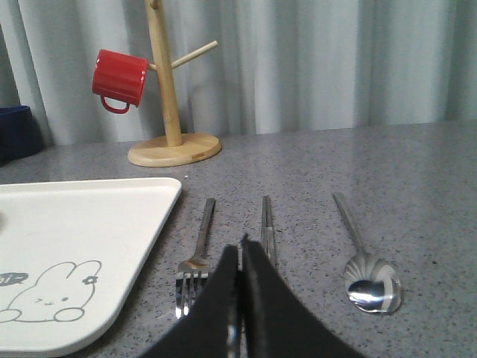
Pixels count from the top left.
Prompt: Using column numbers that increase to the right, is the column of the spoon at (x=371, y=281) the smaller number compared with the fork at (x=192, y=270)?
Response: No

Prompt: Would nudging the camera leftward bring the white plate at (x=78, y=239) closer to the middle of the view?
Response: Yes

Prompt: If the arm on the image's right takes whichever of the two is further right, which does it take, the spoon at (x=371, y=281) or the fork at (x=192, y=270)?
Response: The spoon

Prompt: Suppose the lens faces north horizontally: is the white plate at (x=78, y=239) more to the west or east of the image centre?
Response: West

